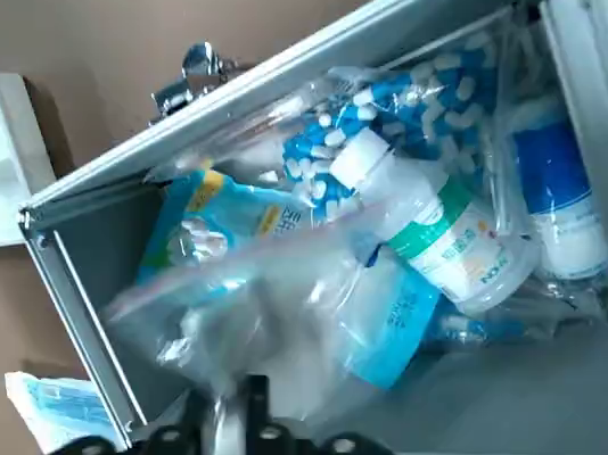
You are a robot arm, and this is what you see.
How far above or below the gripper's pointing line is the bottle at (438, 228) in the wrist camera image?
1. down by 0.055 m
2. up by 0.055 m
2.
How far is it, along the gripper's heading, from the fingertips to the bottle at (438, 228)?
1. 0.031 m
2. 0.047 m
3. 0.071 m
2.
